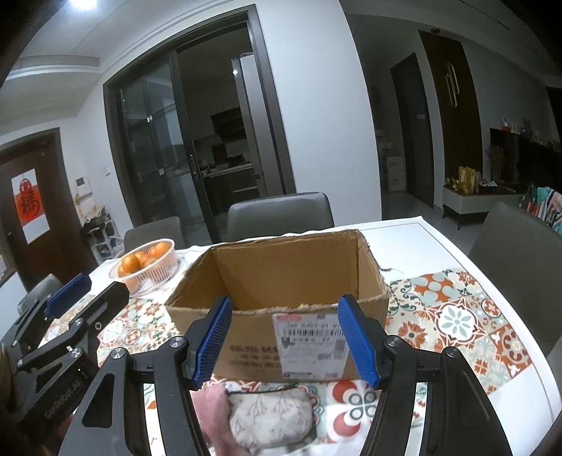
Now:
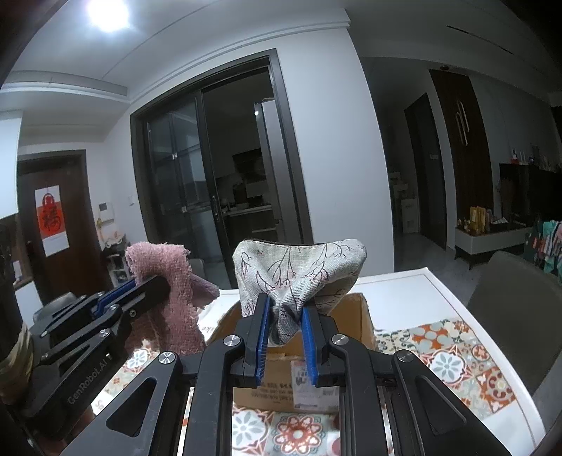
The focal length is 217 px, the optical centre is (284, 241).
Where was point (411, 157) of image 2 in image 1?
[397, 116]
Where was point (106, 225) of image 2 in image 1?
[84, 199]
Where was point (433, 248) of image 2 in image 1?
[419, 206]
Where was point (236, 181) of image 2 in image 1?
[216, 142]
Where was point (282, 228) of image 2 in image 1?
[264, 183]
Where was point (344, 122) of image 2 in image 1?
[327, 73]
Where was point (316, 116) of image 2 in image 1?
[297, 68]
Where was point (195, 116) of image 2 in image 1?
[169, 78]
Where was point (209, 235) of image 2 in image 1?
[189, 196]
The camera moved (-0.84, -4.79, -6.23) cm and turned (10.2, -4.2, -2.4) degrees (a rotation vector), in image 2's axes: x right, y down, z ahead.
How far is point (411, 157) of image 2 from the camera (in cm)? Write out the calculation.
Match in image 1: (397, 116)
Lens distortion: too large to triangulate
Estimated depth: about 295.3 cm
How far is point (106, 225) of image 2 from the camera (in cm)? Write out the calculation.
Match in image 1: (84, 199)
Lens distortion: too large to triangulate
Estimated depth: about 179.4 cm
